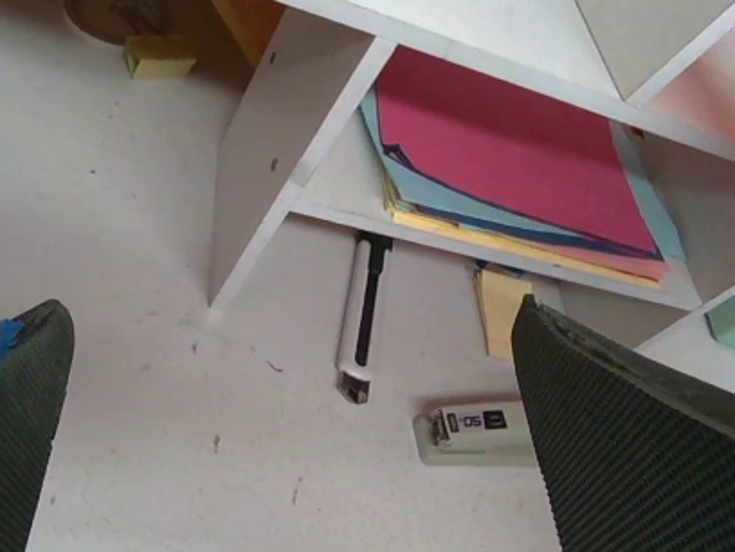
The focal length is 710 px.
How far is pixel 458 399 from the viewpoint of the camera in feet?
1.735

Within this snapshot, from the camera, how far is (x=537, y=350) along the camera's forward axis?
13.8 centimetres

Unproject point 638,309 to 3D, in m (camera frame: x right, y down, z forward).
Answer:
(0.209, 0.025, 0.574)

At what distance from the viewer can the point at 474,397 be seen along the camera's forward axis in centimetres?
53.7

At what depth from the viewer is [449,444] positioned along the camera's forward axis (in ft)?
1.547

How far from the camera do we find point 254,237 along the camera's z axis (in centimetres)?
40.7

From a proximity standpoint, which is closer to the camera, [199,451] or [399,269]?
[199,451]

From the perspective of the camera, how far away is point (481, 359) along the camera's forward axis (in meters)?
0.561

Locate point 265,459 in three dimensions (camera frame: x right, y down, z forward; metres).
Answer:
(-0.062, 0.111, 0.433)

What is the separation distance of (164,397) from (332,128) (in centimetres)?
19.5

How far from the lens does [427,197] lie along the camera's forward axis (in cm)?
42.0

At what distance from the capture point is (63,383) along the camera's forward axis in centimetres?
14.0

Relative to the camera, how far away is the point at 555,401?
12.9 centimetres

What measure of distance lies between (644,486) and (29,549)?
0.340 m

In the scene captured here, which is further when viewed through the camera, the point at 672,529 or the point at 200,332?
the point at 200,332

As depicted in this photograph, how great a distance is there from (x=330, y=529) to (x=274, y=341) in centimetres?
12.4

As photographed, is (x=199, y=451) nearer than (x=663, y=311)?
Yes

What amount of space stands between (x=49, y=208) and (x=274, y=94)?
168 mm

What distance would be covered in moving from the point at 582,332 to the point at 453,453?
1.238ft

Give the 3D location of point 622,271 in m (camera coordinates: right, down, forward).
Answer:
(0.168, -0.004, 0.488)

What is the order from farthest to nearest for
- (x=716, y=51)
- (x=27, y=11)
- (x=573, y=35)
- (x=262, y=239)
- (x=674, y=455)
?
(x=27, y=11) → (x=716, y=51) → (x=262, y=239) → (x=573, y=35) → (x=674, y=455)

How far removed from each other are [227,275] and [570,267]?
0.718ft

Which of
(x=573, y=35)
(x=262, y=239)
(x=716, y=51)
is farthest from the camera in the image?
(x=716, y=51)
